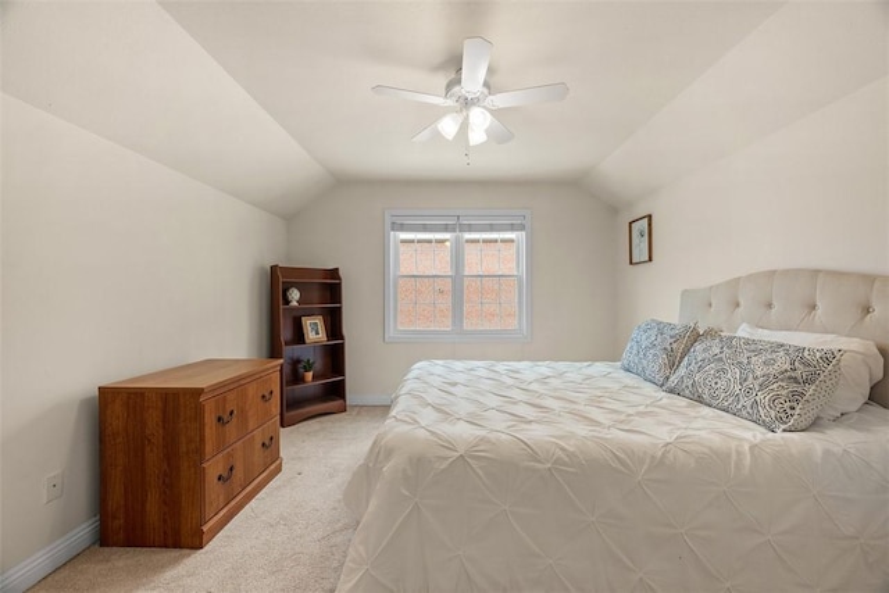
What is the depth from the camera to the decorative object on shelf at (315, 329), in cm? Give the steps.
Edges: (311, 315), (316, 343)
Physical span parallel to the image plane ≈ 28.7 cm
Span in pixels = √((316 - 311)² + (343 - 315)²) = 28 px
Focal length ≈ 400 px
Depth = focal length × physical span / span in pixels = 400 × 28.7 / 28 = 410.0 cm
